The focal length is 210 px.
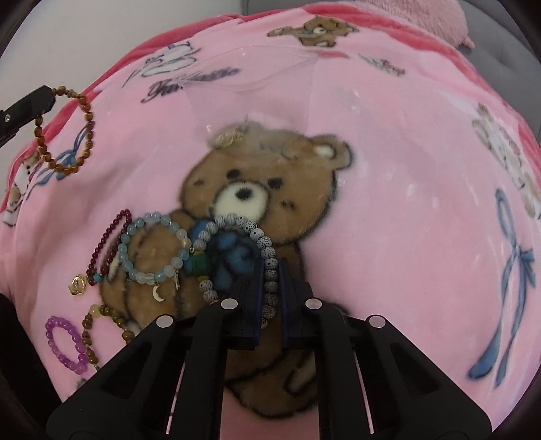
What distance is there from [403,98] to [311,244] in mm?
240

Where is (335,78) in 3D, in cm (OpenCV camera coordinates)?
(9.0, -18.2, 22.7)

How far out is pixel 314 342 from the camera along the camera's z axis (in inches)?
2.61

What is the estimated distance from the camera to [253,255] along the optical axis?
0.125 metres

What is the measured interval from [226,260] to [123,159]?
0.183 meters

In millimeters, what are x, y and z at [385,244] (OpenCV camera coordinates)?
(74, 20, 117)

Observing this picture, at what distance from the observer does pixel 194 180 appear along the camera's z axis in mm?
164

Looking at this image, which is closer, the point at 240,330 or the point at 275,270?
the point at 240,330

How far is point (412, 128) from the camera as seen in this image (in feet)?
0.559

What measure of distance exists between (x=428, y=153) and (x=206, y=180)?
0.208 m

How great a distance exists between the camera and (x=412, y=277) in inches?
4.08

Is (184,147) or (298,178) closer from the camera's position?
(298,178)

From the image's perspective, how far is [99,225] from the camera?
151 millimetres

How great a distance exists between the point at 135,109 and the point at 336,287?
347 mm

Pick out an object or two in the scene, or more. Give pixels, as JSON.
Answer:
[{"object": "speckled grey bracelet", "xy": [267, 250]}]

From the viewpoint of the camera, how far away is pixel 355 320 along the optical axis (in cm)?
7.0

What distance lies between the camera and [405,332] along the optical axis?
0.088 metres

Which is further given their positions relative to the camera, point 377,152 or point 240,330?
point 377,152
